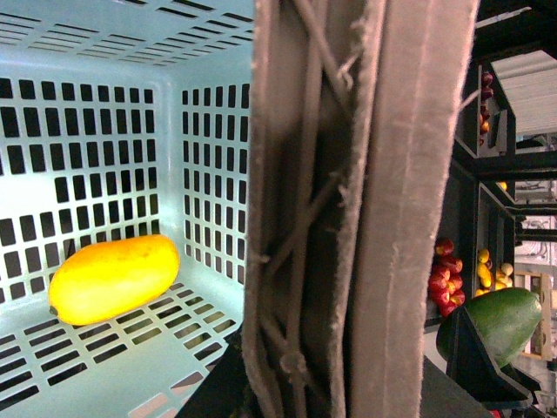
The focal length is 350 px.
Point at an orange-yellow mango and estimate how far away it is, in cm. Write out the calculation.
Location: (114, 276)
Opposite edges: (104, 242), (122, 313)
Size in the image = sqrt((122 - 104)**2 + (313 - 242)**2) = 73 px
True size ~ 6.2 cm
Distance = focal length * true size / size in the image = 350 * 6.2 / 73 = 29.7 cm
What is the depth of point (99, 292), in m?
0.268
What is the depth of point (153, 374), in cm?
24.8
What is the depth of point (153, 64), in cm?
29.6
